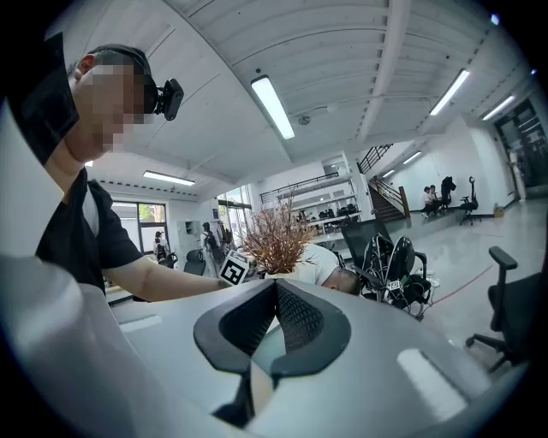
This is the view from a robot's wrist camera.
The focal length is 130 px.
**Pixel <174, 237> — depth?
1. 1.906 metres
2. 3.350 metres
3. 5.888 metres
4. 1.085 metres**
2.

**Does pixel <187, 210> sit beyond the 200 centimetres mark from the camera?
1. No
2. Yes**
2.

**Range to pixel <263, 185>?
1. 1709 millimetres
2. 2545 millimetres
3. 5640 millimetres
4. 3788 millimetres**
3.

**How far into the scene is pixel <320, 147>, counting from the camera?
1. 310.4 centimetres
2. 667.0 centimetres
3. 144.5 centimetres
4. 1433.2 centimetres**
1.

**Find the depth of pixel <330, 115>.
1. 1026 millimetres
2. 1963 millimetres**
2.

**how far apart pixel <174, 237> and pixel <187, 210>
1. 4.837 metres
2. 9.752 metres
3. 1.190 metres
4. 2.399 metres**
3.

